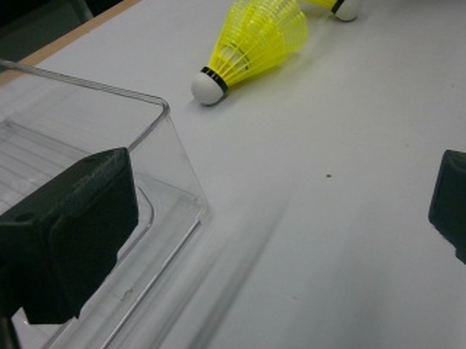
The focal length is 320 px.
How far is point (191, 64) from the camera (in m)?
0.326
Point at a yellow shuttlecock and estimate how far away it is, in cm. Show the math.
Pixel: (262, 34)
Opposite edges: (227, 19), (260, 72)
Apparent size = √((260 - 227)² + (72 - 19)²) = 62 px
Physical size ≈ 5.0 cm
Distance = focal length × physical size / apparent size = 320 × 5.0 / 62 = 25.8 cm
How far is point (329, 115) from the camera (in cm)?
23.5
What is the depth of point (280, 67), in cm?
29.4
